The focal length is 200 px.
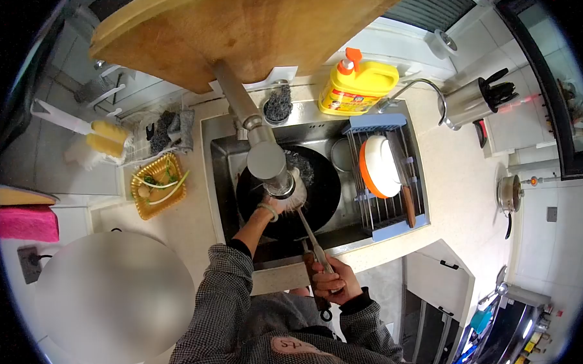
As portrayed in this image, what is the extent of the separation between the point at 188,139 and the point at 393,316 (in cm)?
211.8

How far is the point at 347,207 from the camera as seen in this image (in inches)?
35.57

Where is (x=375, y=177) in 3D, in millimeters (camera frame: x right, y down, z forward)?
(238, -15, 531)

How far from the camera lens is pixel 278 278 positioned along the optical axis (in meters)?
0.502

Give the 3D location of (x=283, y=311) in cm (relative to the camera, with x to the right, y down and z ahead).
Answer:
(-3.0, 42.5, 55.3)

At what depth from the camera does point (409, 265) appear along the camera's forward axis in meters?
1.183

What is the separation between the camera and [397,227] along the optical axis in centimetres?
53.7

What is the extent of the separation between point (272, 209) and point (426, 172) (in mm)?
522

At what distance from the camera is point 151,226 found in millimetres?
492

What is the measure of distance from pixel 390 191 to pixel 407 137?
0.211 meters

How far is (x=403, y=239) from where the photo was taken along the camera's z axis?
55.4cm

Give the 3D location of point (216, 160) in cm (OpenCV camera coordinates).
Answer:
(-20.3, -5.9, 51.3)

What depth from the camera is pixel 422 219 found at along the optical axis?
554 mm

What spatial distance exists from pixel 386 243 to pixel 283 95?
0.526m

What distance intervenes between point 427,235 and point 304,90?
631 mm

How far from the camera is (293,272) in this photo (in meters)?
0.501

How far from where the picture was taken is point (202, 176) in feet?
1.641
